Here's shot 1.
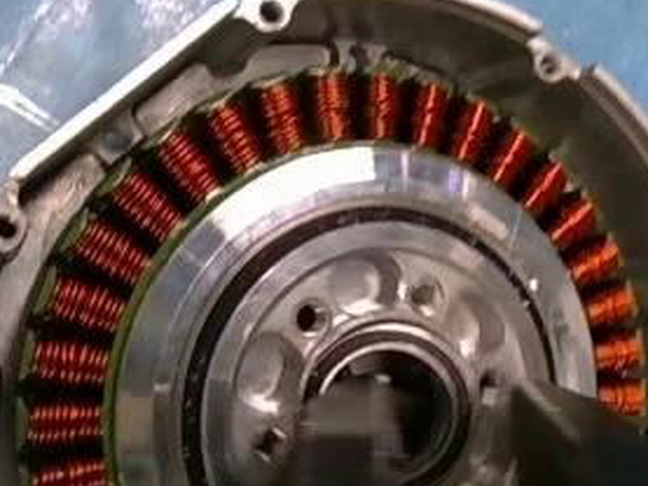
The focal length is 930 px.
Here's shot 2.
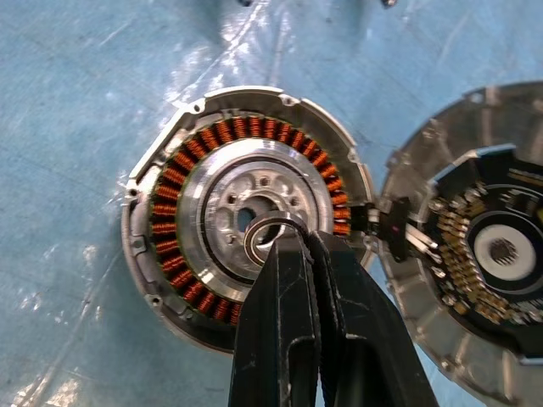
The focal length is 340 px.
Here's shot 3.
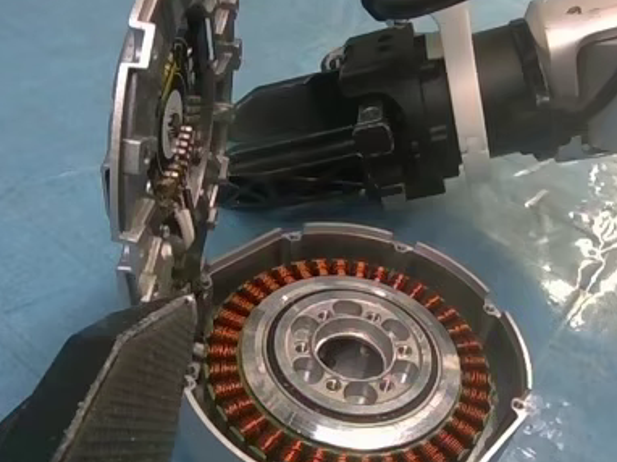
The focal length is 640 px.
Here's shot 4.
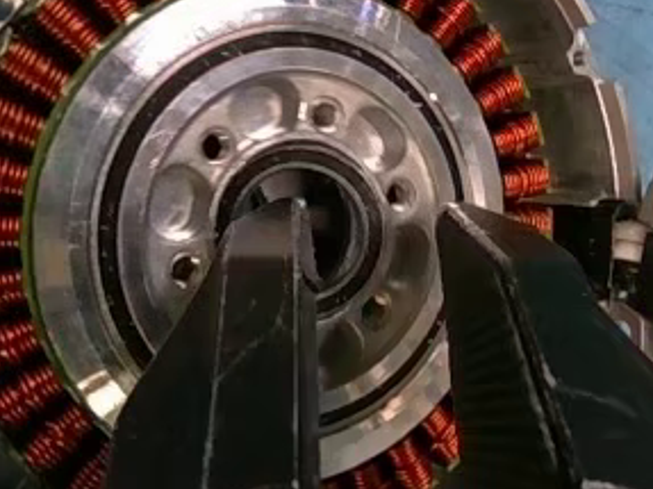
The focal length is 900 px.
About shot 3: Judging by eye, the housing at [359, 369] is 184 mm from the camera.
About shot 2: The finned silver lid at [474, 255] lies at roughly 101 mm from the camera.
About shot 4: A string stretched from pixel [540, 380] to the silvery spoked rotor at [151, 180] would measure 53 mm.
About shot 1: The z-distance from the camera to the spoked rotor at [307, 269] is 109 mm.
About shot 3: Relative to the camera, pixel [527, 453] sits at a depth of 197 mm.
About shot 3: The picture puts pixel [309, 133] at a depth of 238 mm.
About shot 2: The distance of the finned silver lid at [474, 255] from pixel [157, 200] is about 102 mm.
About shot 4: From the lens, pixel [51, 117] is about 100 mm away.
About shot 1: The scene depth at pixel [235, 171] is 107 mm.
